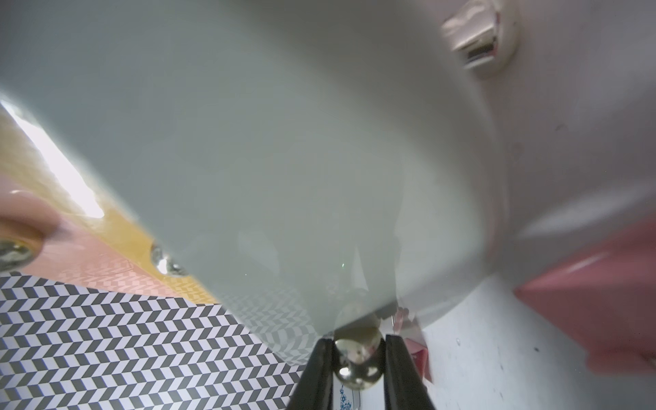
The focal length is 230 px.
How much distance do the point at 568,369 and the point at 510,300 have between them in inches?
0.88

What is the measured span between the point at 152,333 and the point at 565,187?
77.9 centimetres

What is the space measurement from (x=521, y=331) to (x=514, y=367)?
0.048 ft

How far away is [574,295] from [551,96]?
49 millimetres

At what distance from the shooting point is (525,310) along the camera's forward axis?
79 millimetres

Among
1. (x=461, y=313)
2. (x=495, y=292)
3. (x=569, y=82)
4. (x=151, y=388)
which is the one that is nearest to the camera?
(x=569, y=82)

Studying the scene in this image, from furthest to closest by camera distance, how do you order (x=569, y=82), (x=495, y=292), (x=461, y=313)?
(x=461, y=313), (x=495, y=292), (x=569, y=82)

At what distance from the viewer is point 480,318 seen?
0.100m

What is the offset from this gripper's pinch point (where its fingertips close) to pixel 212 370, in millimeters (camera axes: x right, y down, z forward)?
(-322, 324, 485)

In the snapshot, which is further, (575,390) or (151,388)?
(151,388)

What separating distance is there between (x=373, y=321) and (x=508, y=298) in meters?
0.051

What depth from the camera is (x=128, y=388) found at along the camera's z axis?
20.91 inches

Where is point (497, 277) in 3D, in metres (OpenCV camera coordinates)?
(0.063, 0.024, 0.091)

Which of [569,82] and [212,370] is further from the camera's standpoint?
[212,370]

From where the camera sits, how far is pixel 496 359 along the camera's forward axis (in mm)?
93

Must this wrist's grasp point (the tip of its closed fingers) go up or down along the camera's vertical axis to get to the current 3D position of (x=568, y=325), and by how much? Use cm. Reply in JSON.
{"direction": "up", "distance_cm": 2.2}

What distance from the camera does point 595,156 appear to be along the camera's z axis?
0.053 metres

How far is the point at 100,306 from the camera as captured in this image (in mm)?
553

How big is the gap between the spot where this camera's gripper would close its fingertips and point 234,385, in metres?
0.665

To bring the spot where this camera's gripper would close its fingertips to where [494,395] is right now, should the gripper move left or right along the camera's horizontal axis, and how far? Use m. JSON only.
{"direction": "right", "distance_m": 0.060}

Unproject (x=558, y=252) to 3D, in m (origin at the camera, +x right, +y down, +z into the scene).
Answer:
(0.062, 0.010, 0.064)

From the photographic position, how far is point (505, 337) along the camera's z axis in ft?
0.290

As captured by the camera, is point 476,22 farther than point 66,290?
No

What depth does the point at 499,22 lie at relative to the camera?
0.064 m

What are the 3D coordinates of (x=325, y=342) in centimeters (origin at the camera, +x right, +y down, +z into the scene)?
(-0.4, 4.6, 8.6)

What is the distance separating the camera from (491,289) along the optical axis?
0.308ft

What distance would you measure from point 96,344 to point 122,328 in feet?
0.177
